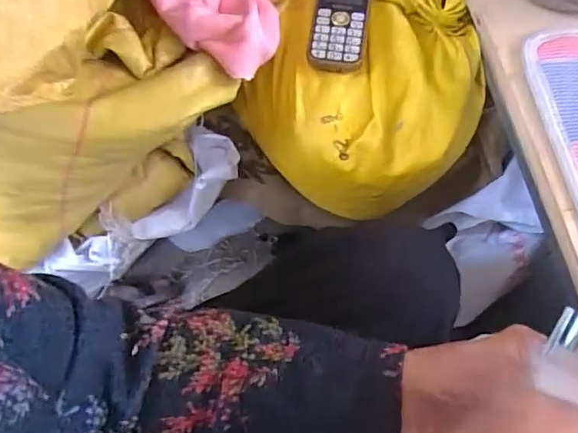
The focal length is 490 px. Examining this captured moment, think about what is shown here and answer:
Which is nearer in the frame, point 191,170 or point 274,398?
point 274,398

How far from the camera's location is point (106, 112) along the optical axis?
448 millimetres

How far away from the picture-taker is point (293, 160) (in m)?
0.52

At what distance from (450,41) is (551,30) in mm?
133

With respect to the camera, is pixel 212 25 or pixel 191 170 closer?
pixel 212 25

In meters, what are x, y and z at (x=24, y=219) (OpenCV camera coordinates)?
(-0.258, 0.001, 0.530)

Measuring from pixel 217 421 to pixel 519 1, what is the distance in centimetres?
44.2

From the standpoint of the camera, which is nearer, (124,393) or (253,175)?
(124,393)

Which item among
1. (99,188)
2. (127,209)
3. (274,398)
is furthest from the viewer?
(127,209)

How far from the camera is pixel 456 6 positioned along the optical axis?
1.665 ft

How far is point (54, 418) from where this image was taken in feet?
0.86

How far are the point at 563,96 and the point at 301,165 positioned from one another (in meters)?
0.26

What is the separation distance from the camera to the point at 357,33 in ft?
1.61

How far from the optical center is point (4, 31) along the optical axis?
13.10 inches

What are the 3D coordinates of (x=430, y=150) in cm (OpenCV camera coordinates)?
(14.5, -6.8, 48.4)

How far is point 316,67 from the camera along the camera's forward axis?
492 mm

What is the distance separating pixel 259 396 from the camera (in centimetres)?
31.4

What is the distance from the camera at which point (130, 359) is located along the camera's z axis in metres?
0.33

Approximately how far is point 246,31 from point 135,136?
0.14 metres

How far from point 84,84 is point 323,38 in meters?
0.23

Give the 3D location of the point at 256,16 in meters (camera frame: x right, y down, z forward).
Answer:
(-0.029, -0.192, 0.467)

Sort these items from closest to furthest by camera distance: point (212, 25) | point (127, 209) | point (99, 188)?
point (212, 25) < point (99, 188) < point (127, 209)

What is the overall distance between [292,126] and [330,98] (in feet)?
0.16
